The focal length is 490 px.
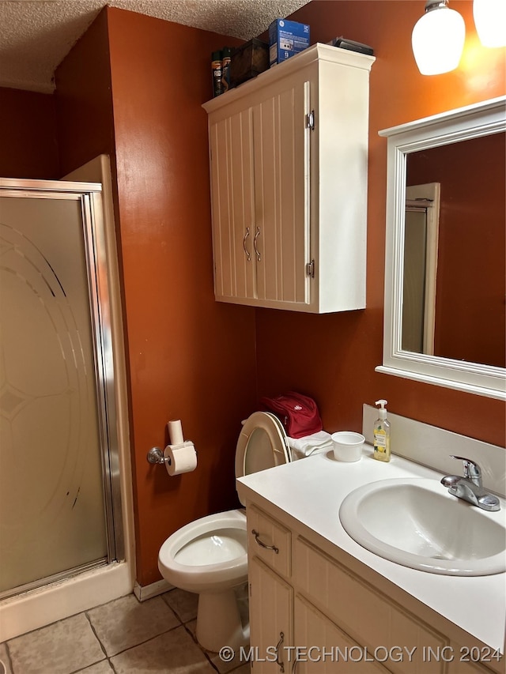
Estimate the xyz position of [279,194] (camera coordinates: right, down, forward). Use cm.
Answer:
(9, -50, 175)

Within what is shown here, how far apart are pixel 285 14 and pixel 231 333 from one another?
1.34m

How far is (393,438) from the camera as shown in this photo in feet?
5.56

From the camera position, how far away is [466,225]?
1.42 m

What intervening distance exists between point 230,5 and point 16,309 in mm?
1408

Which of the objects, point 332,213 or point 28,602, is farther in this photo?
point 28,602

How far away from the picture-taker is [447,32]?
1287mm

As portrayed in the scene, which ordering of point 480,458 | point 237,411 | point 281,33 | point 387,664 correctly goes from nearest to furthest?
1. point 387,664
2. point 480,458
3. point 281,33
4. point 237,411

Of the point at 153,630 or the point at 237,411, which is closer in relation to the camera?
the point at 153,630

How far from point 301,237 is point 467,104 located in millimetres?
609

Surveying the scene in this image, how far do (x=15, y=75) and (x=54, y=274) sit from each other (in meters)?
1.18

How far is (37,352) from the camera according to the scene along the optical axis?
6.45ft

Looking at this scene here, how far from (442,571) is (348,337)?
94cm

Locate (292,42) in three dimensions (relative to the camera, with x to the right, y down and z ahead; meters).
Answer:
(0.14, -1.03, 1.72)

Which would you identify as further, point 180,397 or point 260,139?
point 180,397

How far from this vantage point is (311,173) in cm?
162

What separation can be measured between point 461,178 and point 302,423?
105 centimetres

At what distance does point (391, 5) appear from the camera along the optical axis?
1548 millimetres

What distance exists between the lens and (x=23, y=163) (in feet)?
8.48

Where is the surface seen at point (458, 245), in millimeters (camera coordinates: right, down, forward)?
(600, -268, 1445)

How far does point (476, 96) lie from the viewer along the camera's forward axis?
1.36 metres

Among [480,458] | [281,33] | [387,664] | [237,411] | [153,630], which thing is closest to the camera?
[387,664]

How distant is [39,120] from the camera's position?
2.60m
